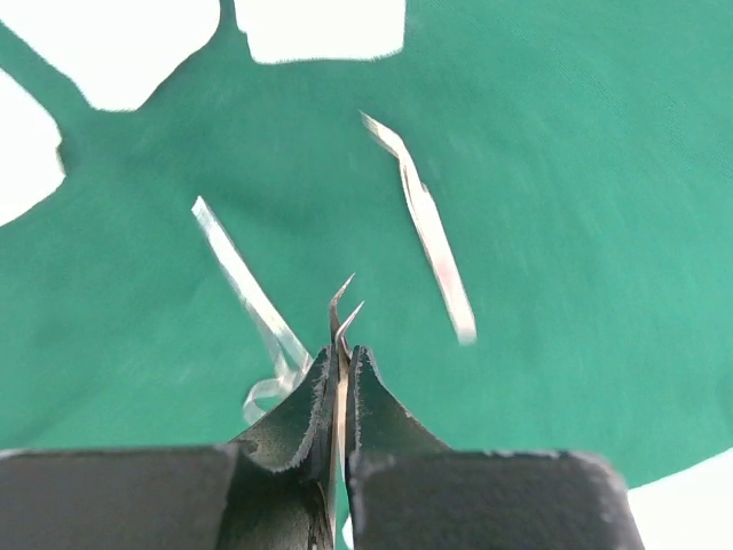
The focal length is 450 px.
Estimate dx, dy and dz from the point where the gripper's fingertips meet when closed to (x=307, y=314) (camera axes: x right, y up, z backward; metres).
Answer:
(-0.022, 0.008, -0.055)

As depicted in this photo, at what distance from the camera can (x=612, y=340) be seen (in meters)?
0.24

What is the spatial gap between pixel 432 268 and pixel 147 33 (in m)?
0.14

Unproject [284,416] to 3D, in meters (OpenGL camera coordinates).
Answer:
(-0.018, -0.027, -0.088)

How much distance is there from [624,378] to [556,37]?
201 millimetres

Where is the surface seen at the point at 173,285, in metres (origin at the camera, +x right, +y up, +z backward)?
(-0.083, -0.003, -0.184)

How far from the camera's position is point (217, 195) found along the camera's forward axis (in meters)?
0.17

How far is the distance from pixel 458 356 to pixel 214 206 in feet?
0.46

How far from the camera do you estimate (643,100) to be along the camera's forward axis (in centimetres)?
17.2

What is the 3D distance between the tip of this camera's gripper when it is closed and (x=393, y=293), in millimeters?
61

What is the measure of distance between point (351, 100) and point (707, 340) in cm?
24.7

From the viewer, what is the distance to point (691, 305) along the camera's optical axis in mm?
239

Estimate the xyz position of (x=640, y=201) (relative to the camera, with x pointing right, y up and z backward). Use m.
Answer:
(0.119, 0.035, -0.197)

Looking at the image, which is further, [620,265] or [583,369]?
[583,369]

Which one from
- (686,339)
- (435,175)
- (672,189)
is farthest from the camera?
(686,339)

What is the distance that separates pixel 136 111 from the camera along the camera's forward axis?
0.15 metres

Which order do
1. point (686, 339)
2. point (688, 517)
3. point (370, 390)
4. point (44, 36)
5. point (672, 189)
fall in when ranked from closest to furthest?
point (370, 390), point (44, 36), point (672, 189), point (686, 339), point (688, 517)

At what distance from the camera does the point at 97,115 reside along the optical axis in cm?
14.5

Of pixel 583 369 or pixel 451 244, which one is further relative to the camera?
pixel 583 369

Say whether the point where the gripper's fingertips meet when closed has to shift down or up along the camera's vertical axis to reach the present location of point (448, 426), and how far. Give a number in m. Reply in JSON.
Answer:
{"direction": "down", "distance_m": 0.063}

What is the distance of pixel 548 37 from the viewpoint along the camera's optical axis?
15.4 centimetres

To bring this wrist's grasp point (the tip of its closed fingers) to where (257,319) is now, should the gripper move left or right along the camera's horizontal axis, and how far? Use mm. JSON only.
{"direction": "left", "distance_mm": 44}

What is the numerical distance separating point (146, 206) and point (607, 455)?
324 millimetres

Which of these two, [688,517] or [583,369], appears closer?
[583,369]

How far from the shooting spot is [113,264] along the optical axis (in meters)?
0.17

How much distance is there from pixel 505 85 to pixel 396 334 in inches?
4.65

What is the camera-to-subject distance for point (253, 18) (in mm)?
136
